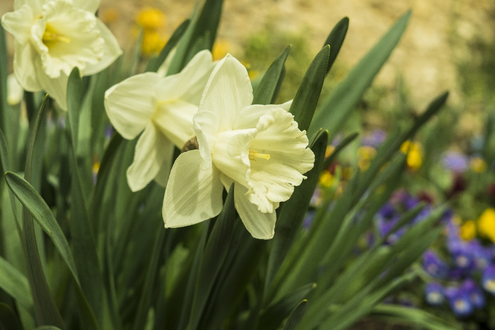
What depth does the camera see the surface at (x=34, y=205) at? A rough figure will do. 11 in
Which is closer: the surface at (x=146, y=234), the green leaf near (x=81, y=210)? the green leaf near (x=81, y=210)
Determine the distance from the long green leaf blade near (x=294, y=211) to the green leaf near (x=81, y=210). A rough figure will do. 4 in
